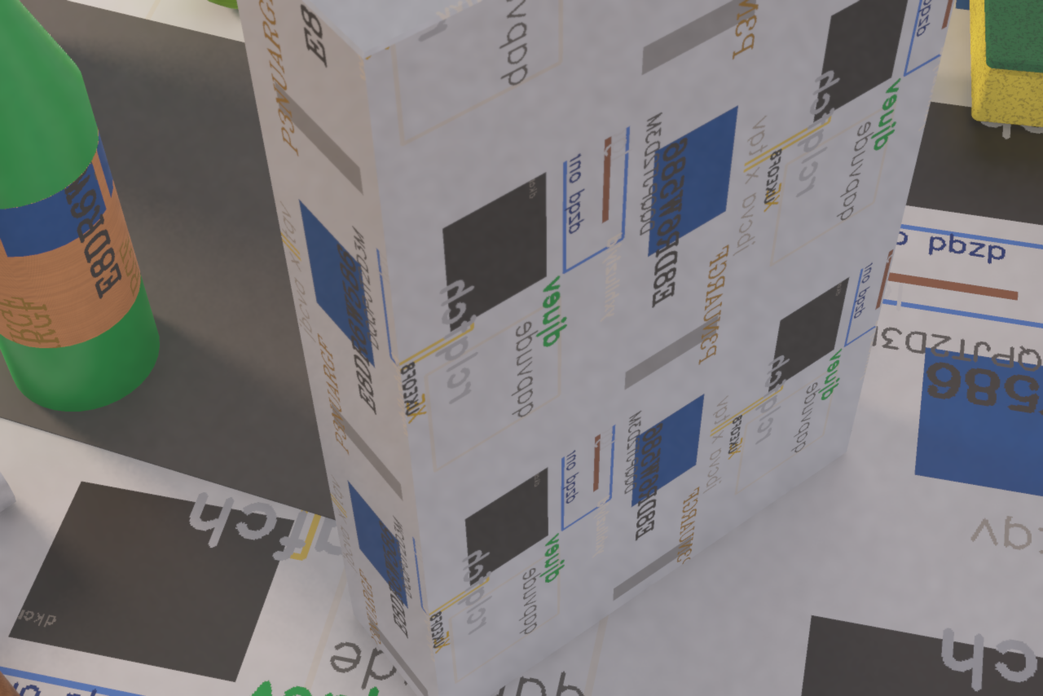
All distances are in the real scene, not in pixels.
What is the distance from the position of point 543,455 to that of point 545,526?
3.8cm

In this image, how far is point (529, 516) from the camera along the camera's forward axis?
0.498 m

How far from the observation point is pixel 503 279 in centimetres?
40.8

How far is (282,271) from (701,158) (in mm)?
301

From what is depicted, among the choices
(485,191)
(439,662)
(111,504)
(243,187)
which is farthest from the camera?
(243,187)

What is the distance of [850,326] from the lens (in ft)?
1.823

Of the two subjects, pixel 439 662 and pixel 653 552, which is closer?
pixel 439 662

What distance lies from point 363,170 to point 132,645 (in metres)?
0.285

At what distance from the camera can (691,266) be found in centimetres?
46.2

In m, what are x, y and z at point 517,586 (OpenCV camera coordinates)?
(-0.001, 0.076, 0.524)

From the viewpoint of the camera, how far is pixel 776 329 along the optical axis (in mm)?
522

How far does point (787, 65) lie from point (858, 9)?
0.082 feet

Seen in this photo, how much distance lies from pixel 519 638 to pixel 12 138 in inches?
9.26

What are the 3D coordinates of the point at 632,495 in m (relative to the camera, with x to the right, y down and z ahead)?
(0.036, 0.048, 0.534)

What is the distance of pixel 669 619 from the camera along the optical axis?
0.584m

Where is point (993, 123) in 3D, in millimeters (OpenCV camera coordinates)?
(213, -101, 741)

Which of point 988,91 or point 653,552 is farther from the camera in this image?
point 988,91

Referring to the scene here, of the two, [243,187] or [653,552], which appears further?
[243,187]

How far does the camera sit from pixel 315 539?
0.608m

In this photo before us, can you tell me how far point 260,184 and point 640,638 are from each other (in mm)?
275

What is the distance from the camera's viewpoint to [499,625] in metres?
0.535

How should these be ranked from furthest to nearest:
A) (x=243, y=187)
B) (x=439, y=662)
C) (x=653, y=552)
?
(x=243, y=187), (x=653, y=552), (x=439, y=662)

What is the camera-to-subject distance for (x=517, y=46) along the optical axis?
354 mm
